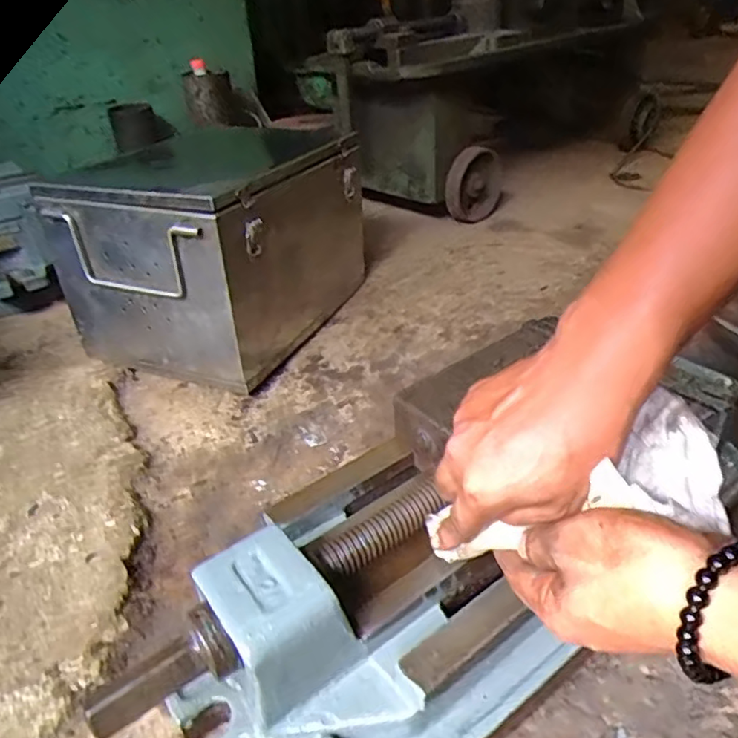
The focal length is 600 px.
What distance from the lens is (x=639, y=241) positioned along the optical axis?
0.933 feet

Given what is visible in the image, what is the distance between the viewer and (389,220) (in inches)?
47.90

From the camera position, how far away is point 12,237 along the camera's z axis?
946 mm

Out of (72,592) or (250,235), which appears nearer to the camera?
(72,592)

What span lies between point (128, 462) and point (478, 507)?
416 millimetres

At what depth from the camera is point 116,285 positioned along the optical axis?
710mm

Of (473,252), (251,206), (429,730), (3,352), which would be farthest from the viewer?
(473,252)

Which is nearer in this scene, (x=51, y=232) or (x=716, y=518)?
(x=716, y=518)

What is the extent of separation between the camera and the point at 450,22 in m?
1.107

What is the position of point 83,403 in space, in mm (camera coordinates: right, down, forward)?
(-342, 41, 714)

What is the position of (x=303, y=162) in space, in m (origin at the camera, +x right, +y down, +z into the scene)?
(-0.079, -0.247, 0.714)

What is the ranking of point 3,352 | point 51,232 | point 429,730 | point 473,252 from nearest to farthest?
point 429,730
point 51,232
point 3,352
point 473,252

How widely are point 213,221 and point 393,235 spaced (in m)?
0.588

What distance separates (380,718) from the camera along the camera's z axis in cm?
33.3

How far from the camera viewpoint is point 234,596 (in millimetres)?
323

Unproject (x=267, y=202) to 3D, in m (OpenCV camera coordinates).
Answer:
(-0.111, -0.183, 0.655)

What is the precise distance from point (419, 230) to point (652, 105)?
667 millimetres

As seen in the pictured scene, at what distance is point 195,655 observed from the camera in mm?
316

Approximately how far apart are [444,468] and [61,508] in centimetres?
39.8

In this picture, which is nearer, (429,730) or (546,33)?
(429,730)

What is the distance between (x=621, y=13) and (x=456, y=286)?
0.931m

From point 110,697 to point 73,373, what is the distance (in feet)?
1.878

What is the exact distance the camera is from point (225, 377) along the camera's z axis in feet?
2.321
